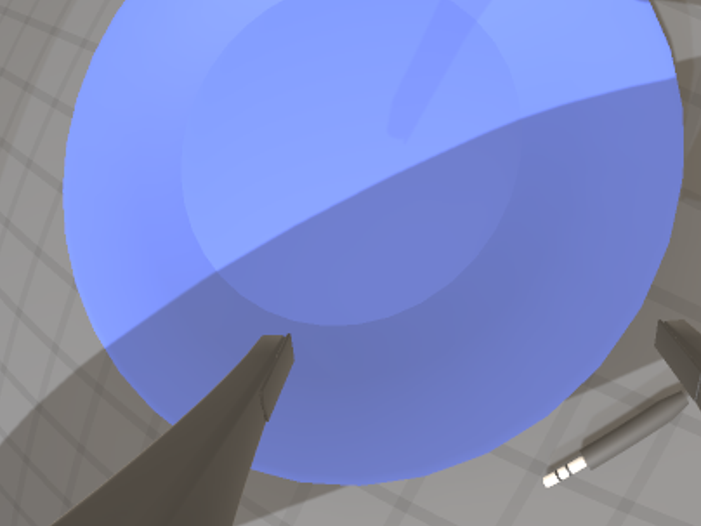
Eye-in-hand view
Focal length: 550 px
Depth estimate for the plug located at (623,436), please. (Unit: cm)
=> 14 cm
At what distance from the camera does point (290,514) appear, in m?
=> 0.18 m
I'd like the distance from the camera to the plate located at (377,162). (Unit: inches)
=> 7 in
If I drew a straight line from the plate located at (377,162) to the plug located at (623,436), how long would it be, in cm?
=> 11 cm
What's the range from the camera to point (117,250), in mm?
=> 188 mm
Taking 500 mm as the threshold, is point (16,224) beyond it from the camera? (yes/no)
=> no
